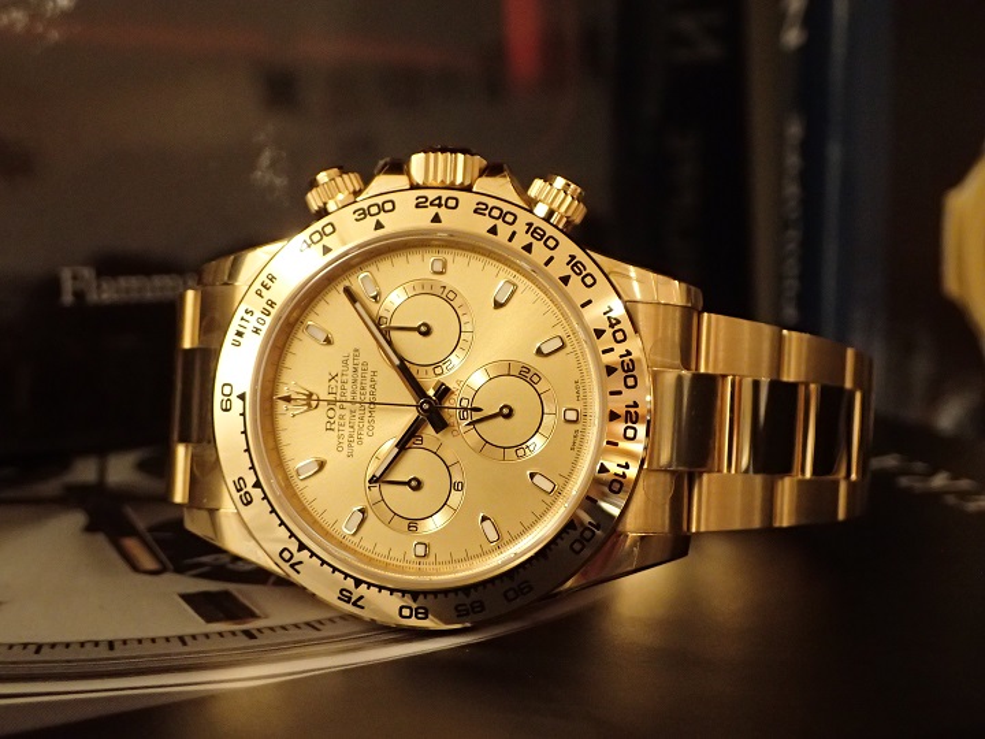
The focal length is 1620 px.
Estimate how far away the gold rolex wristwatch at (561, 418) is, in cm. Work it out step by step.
Endpoints: (173, 391), (870, 387)
Actual span ≈ 7.3 cm
Span in pixels = √((870 − 173)² + (391 − 387)²) = 697 px
Depth = focal length × actual span / span in pixels = 1620 × 7.3 / 697 = 17.0 cm
